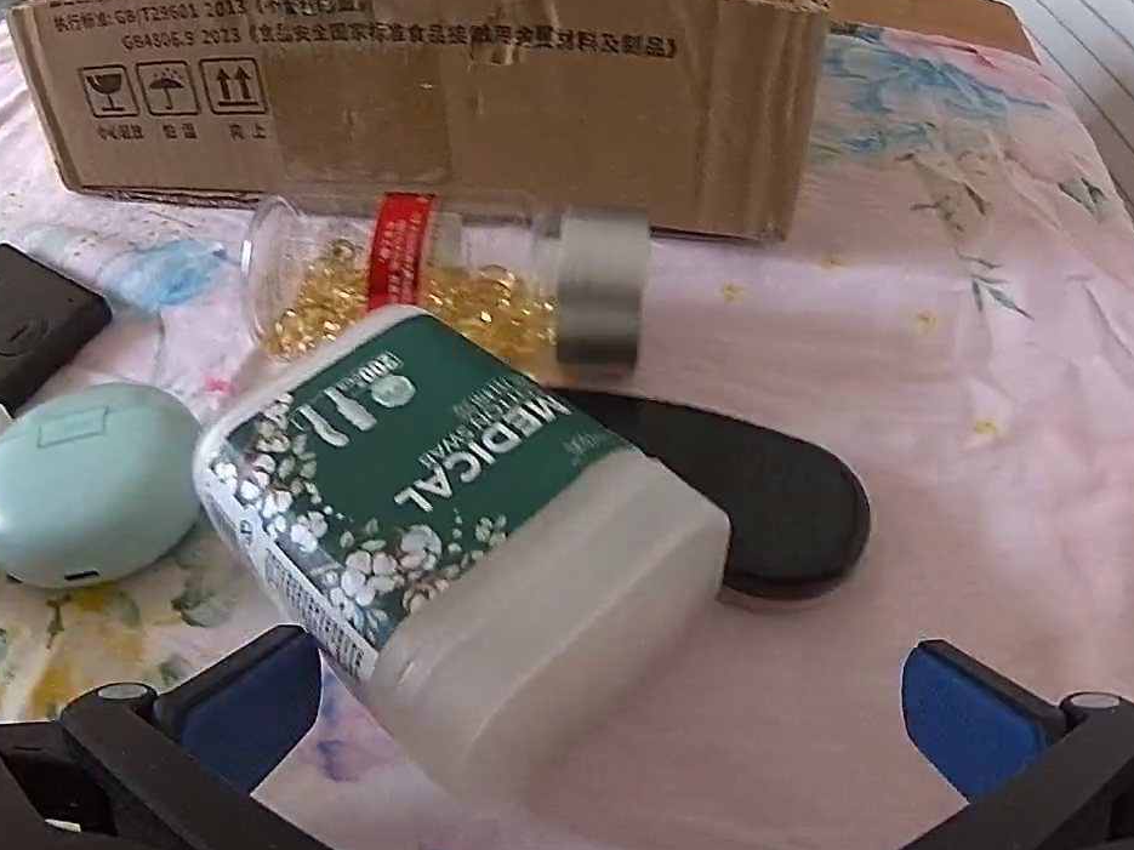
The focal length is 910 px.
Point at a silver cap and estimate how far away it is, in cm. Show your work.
Pixel: (602, 243)
Edges: (594, 373), (606, 208)
Size in pixels = sqrt((606 - 594)^2 + (373 - 208)^2) = 165 px
True size: about 3.7 cm
Depth = focal length * true size / size in pixels = 910 * 3.7 / 165 = 20.4 cm
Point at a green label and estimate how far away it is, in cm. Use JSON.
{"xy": [387, 472], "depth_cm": 14.9}
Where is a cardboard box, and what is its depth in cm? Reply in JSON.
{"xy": [556, 84], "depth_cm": 22.1}
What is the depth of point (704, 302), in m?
0.240
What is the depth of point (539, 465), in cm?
15.1
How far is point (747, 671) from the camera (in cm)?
17.2
